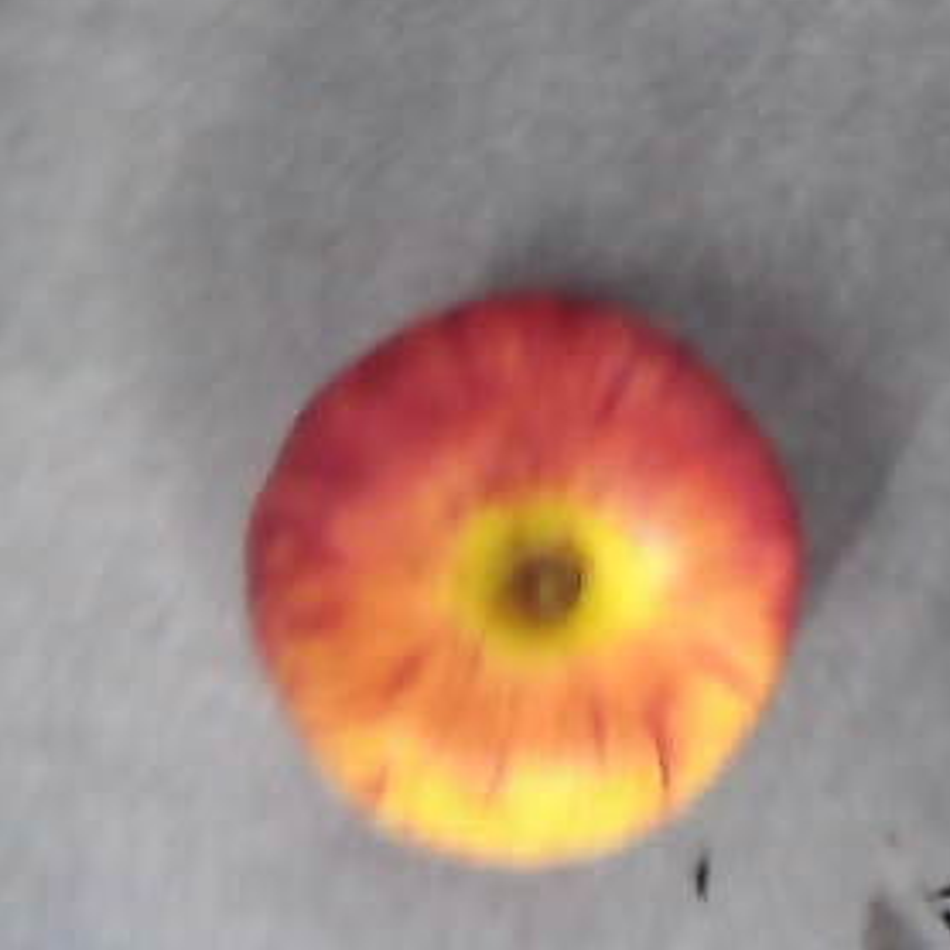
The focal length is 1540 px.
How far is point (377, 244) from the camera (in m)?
0.245
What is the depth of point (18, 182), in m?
0.253
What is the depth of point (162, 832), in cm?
24.7
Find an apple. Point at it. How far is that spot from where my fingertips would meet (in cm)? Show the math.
Where the fingertips would meet: at (347, 921), depth: about 13.4 cm
Apple: at (521, 545), depth: about 18.2 cm
Ahead = object depth - fingertip depth = 18.2 - 13.4 = 4.8 cm
Right of the fingertips: about 2.1 cm
Down from the fingertips: about -3.5 cm
Total distance = sqrt(ahead^2 + right^2 + down^2) = sqrt(4.8^2 + 2.1^2 + (-3.5)^2) = 6.3 cm
